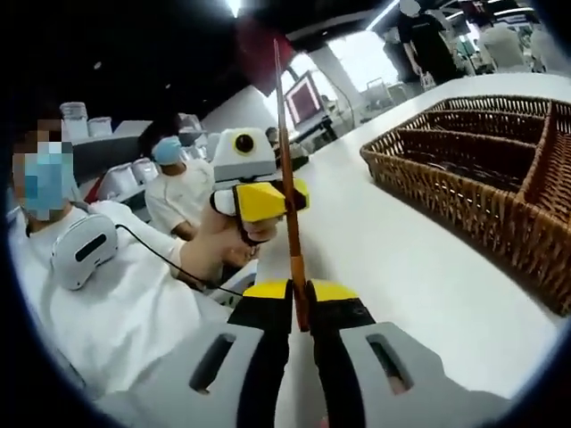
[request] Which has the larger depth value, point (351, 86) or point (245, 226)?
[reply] point (351, 86)
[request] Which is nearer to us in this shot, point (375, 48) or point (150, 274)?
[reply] point (150, 274)
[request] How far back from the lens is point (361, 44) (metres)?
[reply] 3.1 meters
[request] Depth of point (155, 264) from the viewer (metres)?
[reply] 0.3 meters
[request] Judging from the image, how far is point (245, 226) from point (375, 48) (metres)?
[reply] 5.0 meters
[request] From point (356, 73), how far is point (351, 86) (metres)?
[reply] 0.4 meters
